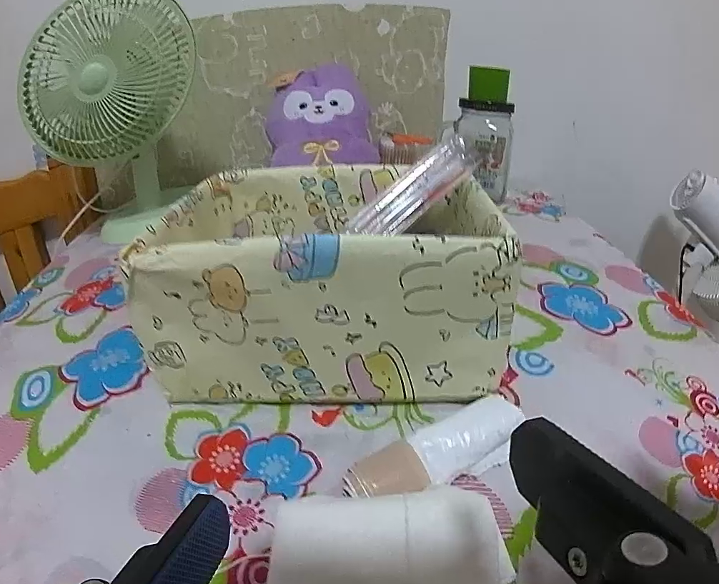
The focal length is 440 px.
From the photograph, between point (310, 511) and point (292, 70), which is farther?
point (292, 70)

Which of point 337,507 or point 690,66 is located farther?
point 690,66

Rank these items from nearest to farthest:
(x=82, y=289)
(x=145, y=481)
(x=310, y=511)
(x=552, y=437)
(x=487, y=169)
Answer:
(x=552, y=437), (x=310, y=511), (x=145, y=481), (x=82, y=289), (x=487, y=169)

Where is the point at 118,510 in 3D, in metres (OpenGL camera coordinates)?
(-0.124, -0.100, -0.175)

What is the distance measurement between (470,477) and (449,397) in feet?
0.161

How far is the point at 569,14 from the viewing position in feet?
1.808

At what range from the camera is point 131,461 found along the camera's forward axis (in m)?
0.203

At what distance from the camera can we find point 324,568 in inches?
5.12

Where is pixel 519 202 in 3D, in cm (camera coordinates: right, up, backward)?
(21.9, 13.1, -58.2)

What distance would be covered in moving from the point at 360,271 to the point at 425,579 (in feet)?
0.413

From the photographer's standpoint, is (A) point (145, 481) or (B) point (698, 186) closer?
(A) point (145, 481)

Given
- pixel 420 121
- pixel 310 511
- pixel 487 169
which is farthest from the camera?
pixel 420 121

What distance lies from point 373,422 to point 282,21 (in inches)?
23.06

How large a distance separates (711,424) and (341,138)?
0.488 m

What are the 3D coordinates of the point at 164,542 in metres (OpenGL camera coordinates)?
(-0.045, -0.052, -0.079)

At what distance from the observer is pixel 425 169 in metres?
0.284

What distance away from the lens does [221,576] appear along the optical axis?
14.8 centimetres

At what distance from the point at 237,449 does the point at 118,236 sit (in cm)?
41.2

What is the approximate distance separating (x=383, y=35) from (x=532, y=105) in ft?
0.846

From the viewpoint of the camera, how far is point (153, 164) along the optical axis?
51.9 cm

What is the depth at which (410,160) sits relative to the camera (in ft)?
1.921

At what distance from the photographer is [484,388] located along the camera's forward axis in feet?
0.733

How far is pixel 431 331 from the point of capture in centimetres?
20.7
